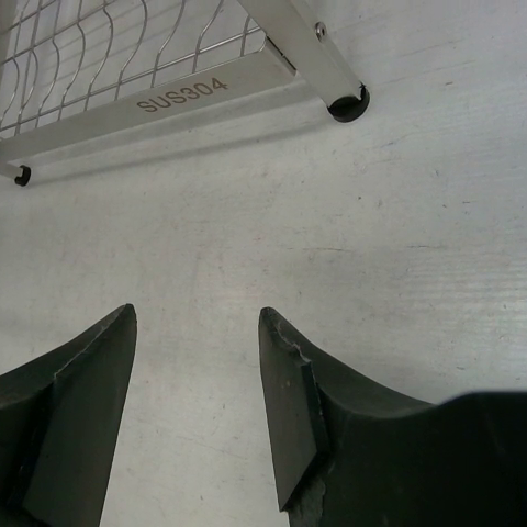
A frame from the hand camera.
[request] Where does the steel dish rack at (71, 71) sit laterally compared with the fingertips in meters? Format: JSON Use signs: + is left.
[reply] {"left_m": 0.149}
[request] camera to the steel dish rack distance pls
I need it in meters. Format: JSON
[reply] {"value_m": 0.457}
